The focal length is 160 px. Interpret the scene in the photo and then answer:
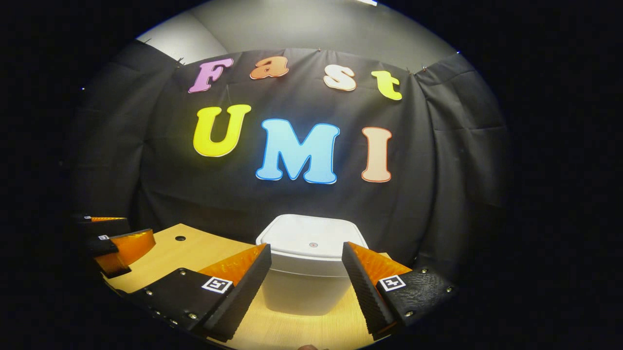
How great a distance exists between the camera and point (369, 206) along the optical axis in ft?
2.186

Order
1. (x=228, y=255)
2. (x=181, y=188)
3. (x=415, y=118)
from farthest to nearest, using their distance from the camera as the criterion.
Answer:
(x=415, y=118)
(x=181, y=188)
(x=228, y=255)

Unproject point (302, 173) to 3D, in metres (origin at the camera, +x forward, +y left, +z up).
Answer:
(0.642, 0.023, 0.027)

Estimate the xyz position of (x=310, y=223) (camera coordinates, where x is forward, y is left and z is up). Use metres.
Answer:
(0.356, -0.007, -0.122)

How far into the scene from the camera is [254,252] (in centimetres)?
12.5

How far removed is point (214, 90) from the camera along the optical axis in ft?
1.842

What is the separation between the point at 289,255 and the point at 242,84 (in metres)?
0.852

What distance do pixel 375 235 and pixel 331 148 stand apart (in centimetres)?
51.7

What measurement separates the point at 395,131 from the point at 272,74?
723 millimetres

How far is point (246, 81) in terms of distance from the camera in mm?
608

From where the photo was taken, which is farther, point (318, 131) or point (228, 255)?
point (318, 131)

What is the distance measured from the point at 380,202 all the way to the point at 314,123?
519 millimetres

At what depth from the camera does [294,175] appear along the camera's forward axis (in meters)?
0.635

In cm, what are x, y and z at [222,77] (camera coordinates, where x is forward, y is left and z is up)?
(56.6, 46.7, 63.4)

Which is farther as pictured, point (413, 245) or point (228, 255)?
point (413, 245)

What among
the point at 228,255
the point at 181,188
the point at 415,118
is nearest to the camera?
the point at 228,255

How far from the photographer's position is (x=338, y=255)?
0.699 ft

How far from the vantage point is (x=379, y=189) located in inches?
26.34

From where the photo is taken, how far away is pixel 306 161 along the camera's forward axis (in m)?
0.639

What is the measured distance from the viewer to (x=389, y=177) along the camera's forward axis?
664 mm

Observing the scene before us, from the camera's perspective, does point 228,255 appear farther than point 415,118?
No

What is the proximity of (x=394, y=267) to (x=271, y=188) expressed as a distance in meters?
0.589

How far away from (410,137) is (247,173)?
830 mm
